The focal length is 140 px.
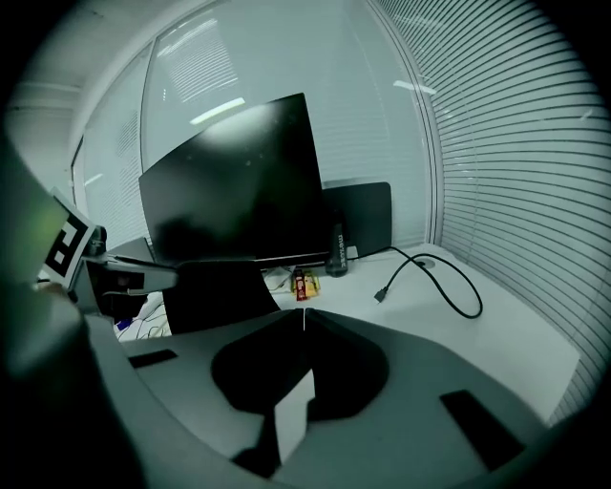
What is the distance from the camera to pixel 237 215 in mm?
305

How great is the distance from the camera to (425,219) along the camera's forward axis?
1.597 ft

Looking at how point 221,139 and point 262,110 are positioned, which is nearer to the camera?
point 262,110

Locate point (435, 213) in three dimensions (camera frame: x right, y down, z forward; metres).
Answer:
(0.522, -0.114, 0.462)

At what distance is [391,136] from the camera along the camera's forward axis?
0.399 metres

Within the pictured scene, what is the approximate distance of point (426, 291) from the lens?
0.925ft

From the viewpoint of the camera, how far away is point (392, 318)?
247 millimetres

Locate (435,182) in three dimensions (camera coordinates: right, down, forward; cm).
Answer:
(50.1, -22.8, 42.4)

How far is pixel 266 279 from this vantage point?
0.407m

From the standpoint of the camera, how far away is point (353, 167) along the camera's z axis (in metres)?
0.446

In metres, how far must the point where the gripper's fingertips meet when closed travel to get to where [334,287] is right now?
0.294

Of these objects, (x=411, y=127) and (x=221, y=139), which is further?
(x=411, y=127)

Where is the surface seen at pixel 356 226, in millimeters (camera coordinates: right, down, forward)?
(161, -48, 450)

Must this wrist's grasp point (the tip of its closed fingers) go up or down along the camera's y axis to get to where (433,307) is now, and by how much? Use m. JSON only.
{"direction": "down", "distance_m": 0.090}

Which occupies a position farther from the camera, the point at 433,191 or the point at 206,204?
the point at 433,191

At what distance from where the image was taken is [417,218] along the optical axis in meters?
0.488

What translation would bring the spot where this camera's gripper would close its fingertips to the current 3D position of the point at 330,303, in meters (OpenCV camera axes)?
(0.064, 0.093, 0.218)

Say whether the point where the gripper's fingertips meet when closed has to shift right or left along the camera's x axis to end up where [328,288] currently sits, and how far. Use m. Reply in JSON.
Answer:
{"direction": "right", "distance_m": 0.067}

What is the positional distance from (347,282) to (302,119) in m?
0.406

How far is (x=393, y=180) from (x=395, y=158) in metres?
0.084

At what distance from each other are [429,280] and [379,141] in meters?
0.468

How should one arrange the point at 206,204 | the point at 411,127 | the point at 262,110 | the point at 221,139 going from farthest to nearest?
1. the point at 411,127
2. the point at 206,204
3. the point at 221,139
4. the point at 262,110

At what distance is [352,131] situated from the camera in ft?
1.325

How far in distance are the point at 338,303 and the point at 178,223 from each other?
1.588ft

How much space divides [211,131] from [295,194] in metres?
0.260

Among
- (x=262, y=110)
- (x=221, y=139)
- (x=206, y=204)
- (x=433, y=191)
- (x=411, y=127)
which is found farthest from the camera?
(x=433, y=191)

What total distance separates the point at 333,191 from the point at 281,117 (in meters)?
0.243
